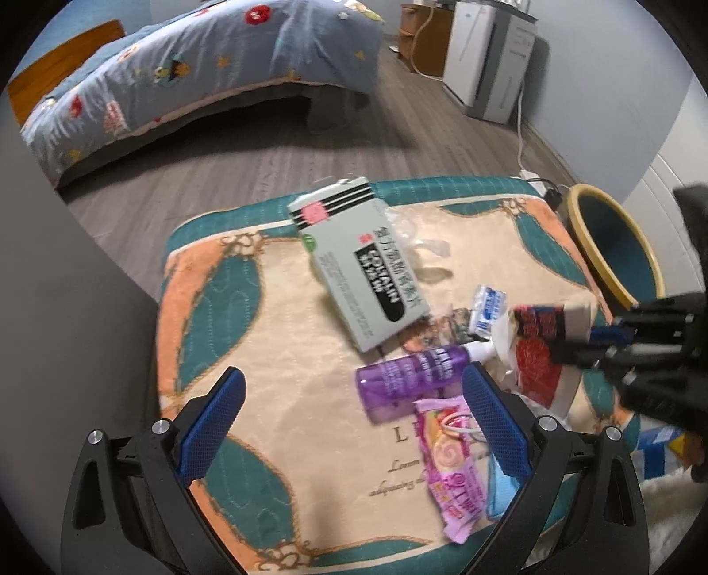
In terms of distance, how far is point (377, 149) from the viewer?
752mm

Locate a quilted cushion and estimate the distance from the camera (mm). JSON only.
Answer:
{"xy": [275, 354], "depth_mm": 220}

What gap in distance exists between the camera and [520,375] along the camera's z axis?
164 mm

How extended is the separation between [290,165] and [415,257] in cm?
60.2

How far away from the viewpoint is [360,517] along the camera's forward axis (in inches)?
6.15

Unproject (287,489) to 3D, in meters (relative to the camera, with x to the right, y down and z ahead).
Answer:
(-0.052, 0.152, 0.165)

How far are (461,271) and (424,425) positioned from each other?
0.16 meters

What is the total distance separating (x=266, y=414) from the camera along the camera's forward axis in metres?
0.19

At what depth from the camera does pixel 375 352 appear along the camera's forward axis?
0.740ft

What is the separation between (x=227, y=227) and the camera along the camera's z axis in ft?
0.88

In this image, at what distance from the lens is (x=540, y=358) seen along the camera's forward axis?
6.02 inches

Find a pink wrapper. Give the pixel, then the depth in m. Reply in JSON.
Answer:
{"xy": [447, 469], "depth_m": 0.161}

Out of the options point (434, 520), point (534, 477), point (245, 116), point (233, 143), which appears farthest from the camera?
point (245, 116)

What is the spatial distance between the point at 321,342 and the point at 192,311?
12.9 centimetres

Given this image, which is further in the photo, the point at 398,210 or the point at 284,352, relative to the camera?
the point at 398,210

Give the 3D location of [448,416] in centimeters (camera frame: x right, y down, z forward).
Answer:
(7.2, 9.6, 18.5)

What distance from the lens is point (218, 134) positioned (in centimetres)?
80.7

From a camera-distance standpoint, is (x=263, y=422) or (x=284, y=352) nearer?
(x=263, y=422)

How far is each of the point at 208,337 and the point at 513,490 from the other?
0.950 feet
